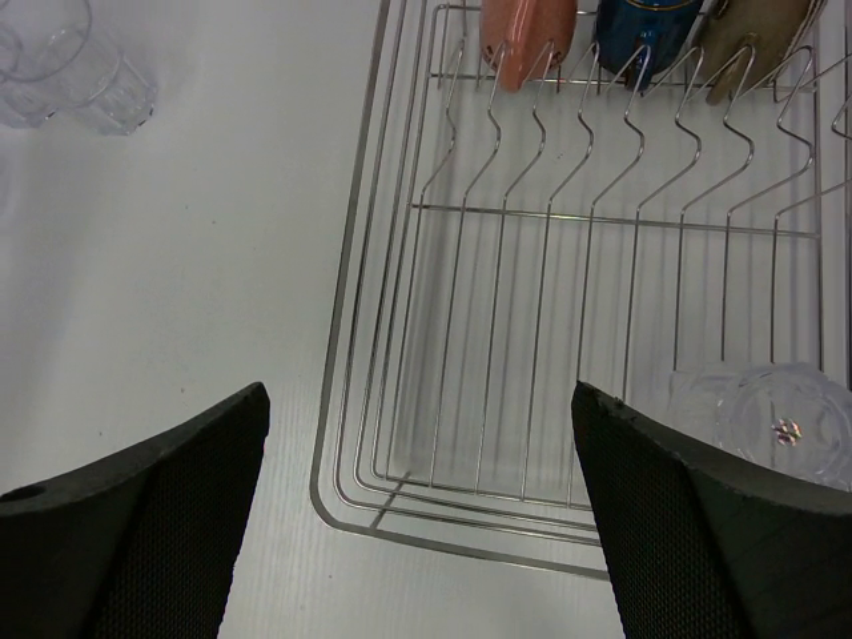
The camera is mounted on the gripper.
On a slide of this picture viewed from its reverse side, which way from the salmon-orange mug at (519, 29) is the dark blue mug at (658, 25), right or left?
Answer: Left.
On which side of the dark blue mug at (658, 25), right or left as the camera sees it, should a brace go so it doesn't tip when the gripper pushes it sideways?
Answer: Right.
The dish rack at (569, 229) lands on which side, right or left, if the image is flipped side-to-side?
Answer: Left.
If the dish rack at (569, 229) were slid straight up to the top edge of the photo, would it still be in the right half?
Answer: Yes.
